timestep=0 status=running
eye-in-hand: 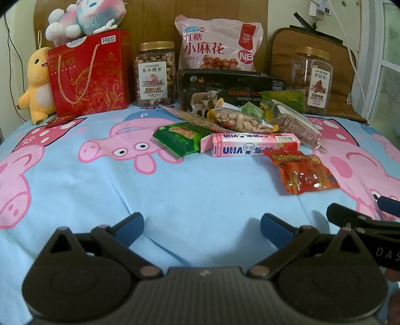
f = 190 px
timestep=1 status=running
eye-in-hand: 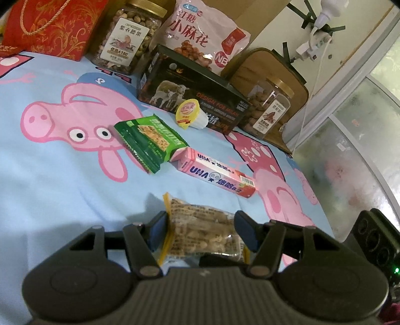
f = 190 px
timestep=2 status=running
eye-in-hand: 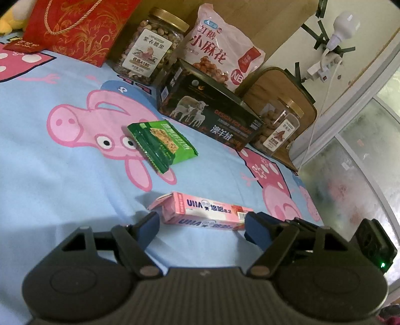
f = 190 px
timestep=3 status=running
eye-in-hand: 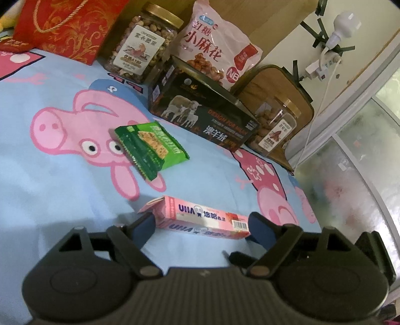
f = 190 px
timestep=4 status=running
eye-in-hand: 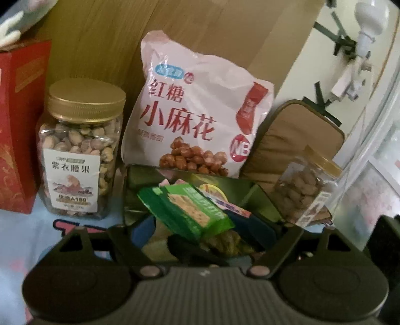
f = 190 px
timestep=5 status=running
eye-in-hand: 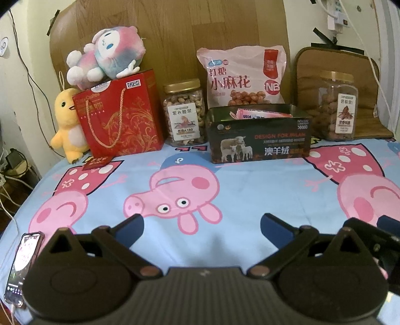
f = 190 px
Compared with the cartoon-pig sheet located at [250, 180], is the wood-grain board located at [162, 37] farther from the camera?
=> yes
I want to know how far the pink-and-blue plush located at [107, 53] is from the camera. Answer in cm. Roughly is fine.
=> 31
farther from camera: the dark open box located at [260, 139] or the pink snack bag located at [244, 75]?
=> pink snack bag
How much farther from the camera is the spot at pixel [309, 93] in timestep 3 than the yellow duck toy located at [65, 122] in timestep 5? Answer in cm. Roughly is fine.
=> 18
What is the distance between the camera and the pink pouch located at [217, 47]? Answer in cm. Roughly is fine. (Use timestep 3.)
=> 34
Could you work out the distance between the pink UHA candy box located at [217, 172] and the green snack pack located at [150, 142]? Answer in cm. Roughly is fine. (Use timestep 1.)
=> 9
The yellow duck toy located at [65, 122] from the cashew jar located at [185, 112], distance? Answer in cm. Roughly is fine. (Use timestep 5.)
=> 34
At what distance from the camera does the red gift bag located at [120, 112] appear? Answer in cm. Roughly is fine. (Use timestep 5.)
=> 37
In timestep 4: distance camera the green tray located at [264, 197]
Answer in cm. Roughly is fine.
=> 27
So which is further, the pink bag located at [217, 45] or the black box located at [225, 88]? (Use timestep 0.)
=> pink bag
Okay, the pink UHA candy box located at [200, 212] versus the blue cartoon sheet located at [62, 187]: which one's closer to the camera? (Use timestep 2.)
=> blue cartoon sheet
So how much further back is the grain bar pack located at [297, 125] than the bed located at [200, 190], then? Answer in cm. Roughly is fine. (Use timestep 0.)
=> 6
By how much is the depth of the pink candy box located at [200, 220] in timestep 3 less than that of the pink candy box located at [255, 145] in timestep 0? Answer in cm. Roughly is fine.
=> 6
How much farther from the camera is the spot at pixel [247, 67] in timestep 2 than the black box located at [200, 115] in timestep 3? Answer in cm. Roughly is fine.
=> 13
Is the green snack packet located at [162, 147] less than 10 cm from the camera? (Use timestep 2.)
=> no
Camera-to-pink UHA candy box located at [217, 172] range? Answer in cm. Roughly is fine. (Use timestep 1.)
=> 22
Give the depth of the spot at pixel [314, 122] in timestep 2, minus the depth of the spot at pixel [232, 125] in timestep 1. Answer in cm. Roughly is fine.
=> 33
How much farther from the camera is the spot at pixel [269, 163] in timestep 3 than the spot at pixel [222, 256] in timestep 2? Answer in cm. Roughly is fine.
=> 33
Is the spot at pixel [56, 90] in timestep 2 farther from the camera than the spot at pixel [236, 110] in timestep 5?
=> no
